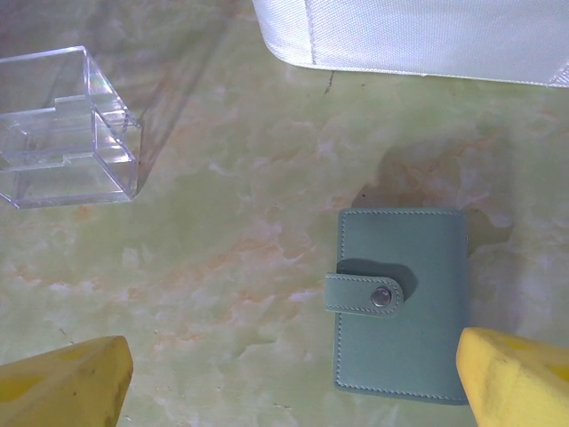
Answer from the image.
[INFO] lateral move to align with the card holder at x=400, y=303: Right: 60 millimetres
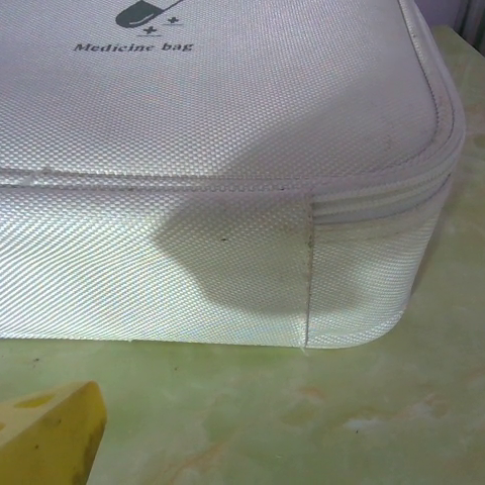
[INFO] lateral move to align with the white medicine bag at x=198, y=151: Left: 30 millimetres
